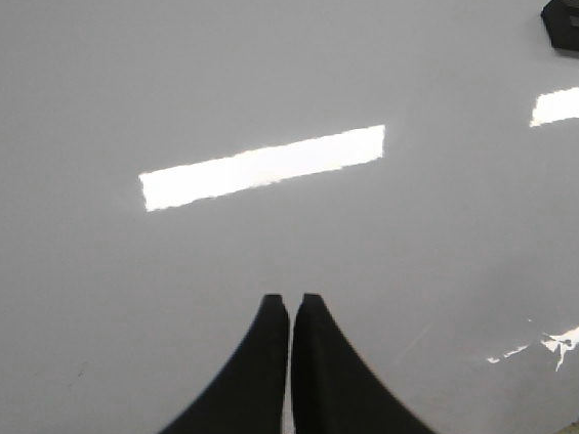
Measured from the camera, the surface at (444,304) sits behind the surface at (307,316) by 0.255m.
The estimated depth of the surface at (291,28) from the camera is 0.452m.
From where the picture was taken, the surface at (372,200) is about 0.382m away.
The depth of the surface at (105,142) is 0.358m.
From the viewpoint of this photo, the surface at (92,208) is 0.334m away.
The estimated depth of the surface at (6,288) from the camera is 0.301m.
